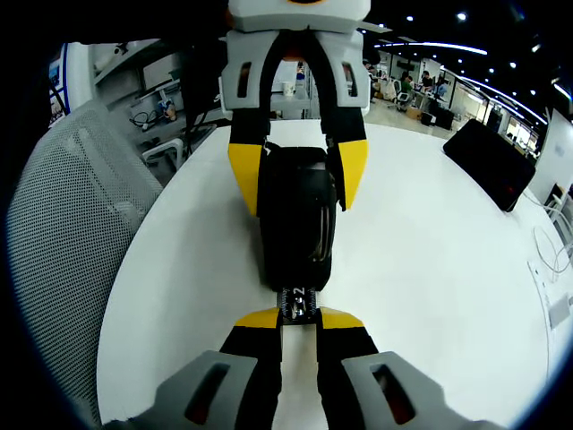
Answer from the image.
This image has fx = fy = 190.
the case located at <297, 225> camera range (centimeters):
10
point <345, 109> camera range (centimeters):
10
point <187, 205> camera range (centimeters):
21
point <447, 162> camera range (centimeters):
30
